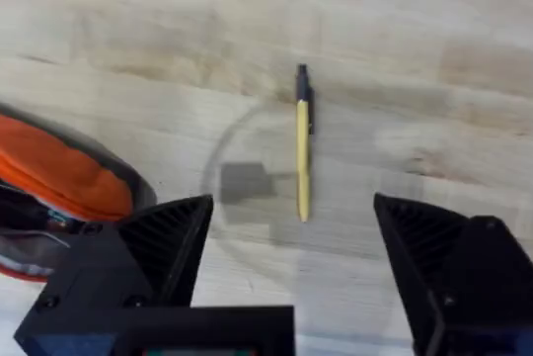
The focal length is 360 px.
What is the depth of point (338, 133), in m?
0.344
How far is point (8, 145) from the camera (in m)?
0.243
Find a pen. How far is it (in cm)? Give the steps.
Location: (303, 148)
Endpoints: (304, 64), (304, 221)
Size in pixels = 221 - 64 = 157 px
True size ≈ 14.5 cm
Distance from the camera = focal length · true size / size in pixels = 360 · 14.5 / 157 = 33.2 cm
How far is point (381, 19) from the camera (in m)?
0.336
